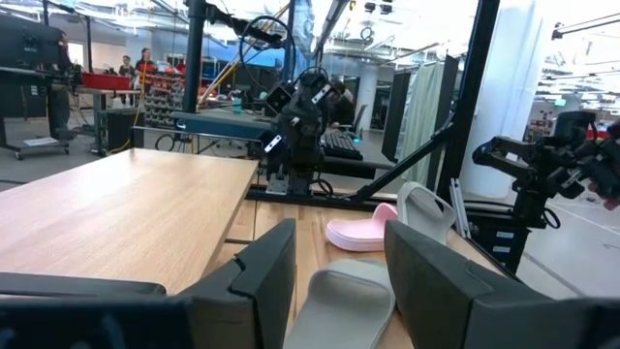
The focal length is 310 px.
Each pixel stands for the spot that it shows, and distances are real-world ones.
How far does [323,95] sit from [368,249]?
0.29 meters

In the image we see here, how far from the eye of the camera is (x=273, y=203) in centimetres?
57.8

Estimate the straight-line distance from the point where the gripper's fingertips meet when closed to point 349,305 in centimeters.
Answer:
25.8

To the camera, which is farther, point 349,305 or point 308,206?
point 308,206

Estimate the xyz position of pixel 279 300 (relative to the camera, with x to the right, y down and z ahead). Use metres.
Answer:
(-0.008, 0.030, 0.077)

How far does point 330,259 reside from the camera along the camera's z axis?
1.361 ft

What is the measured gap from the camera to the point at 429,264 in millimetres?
72

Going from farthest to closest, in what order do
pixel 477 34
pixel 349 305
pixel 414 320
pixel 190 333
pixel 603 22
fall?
1. pixel 603 22
2. pixel 477 34
3. pixel 349 305
4. pixel 414 320
5. pixel 190 333

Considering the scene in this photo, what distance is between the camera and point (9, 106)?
104.67 inches

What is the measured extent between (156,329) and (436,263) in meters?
0.06

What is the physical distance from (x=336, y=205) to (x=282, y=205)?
10.6 centimetres

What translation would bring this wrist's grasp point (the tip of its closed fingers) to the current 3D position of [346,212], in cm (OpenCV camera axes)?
(4.9, 4.3, 44.5)

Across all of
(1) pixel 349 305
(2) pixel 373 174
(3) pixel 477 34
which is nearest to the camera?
(1) pixel 349 305

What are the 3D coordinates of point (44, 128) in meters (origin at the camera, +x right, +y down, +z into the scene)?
(-2.621, -0.476, 3.025)

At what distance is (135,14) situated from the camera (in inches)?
131.15

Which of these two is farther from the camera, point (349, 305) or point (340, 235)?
point (340, 235)

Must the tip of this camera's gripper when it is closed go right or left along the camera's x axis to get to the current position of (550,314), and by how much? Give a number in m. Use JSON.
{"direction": "right", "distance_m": 0.021}

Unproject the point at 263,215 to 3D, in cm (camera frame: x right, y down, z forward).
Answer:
(-7.9, 6.1, 49.9)

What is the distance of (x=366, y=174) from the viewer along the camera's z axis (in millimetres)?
773

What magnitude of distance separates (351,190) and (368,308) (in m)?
0.36

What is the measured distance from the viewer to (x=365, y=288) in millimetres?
367

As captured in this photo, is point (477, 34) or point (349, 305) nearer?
point (349, 305)

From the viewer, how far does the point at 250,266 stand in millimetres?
70

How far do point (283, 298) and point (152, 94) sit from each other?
3.26 m

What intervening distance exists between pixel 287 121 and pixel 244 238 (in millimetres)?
231

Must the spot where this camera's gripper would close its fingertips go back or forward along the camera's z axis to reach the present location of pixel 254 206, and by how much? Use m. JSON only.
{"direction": "forward", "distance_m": 0.417}

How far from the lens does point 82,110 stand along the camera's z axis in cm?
320.0
